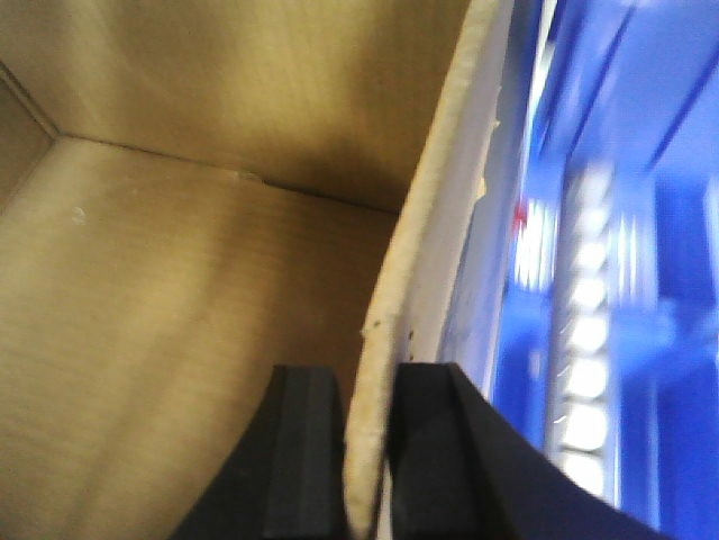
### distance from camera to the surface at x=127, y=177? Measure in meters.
0.357m

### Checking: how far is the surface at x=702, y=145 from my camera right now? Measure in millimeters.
422mm

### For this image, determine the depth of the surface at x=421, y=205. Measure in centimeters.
10.5cm

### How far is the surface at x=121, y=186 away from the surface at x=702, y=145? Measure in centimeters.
41.6cm

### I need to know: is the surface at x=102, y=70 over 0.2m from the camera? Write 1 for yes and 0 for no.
1

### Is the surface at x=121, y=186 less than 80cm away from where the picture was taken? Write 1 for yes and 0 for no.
1

